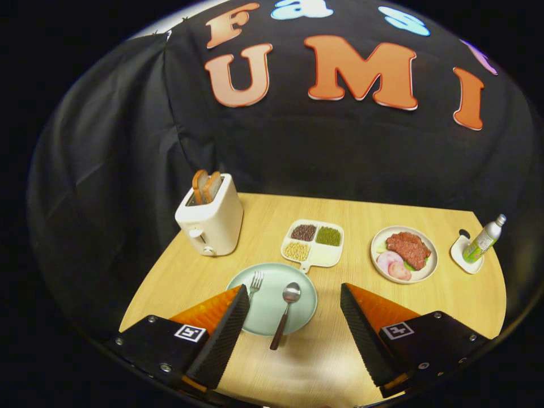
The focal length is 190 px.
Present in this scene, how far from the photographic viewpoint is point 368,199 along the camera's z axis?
2.271 ft

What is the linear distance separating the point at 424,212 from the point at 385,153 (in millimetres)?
292

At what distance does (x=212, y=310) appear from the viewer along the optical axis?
9.6cm

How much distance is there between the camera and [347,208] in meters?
0.622

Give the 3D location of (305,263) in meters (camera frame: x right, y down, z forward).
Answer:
(0.081, 0.170, 0.433)

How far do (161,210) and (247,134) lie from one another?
63.7 cm

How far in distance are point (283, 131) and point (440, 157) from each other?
598 mm

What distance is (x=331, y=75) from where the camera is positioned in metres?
0.419

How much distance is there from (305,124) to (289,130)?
2.63 inches

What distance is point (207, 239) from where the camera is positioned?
45.1 cm

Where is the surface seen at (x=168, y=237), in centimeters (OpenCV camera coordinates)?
(-61.7, 21.3, 96.2)

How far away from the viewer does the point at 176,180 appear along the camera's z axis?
2.928 ft

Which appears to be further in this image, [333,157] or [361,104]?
[333,157]

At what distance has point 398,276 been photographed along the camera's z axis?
0.336 m

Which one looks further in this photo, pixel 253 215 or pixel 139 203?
pixel 139 203

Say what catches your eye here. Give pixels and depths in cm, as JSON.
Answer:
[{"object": "plate", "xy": [268, 317], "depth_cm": 33.3}]

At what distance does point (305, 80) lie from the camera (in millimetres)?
466
